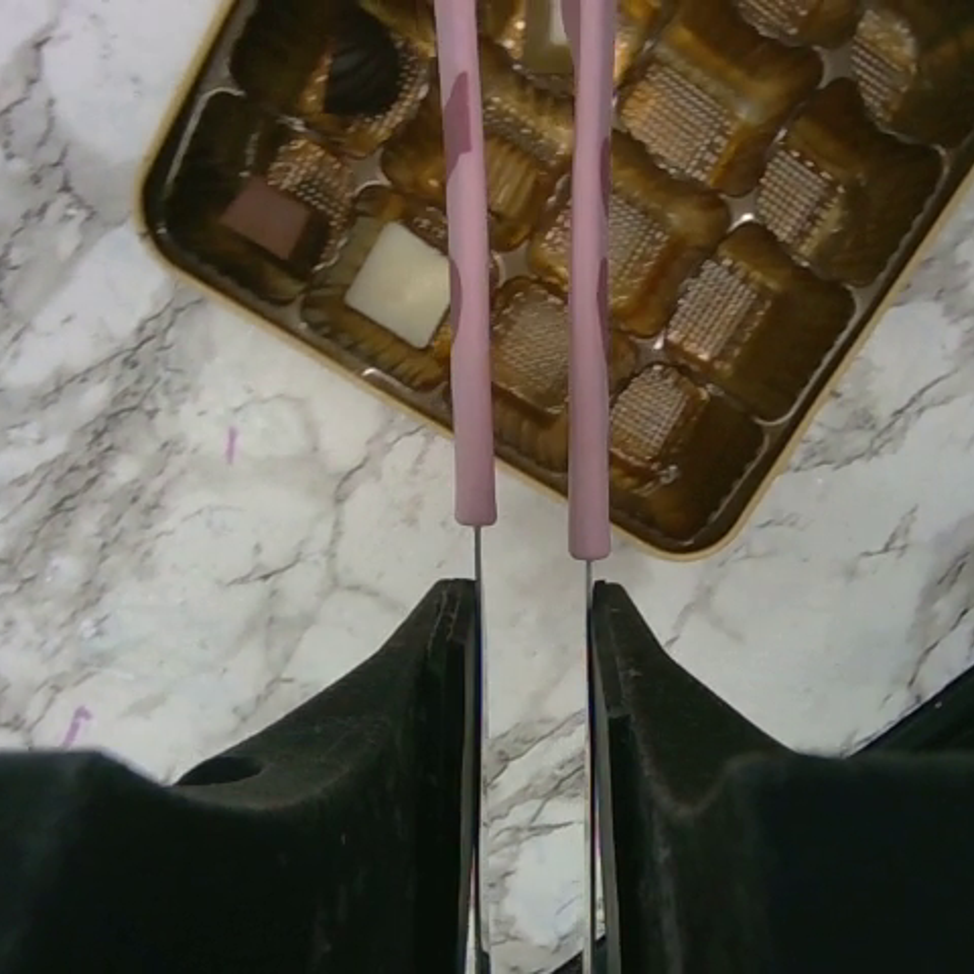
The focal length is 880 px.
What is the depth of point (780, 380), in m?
0.256
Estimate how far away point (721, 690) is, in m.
0.321
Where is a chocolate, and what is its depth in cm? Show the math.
Pixel: (268, 214)
Opposite edges: (237, 196), (321, 253)
Apparent size = √((321 − 237)² + (253 − 196)²) = 102 px
True size ≈ 2.5 cm
Depth = focal length × true size / apparent size = 880 × 2.5 / 102 = 21.6 cm
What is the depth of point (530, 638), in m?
0.311
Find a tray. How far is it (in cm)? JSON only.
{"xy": [751, 110], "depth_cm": 25.8}
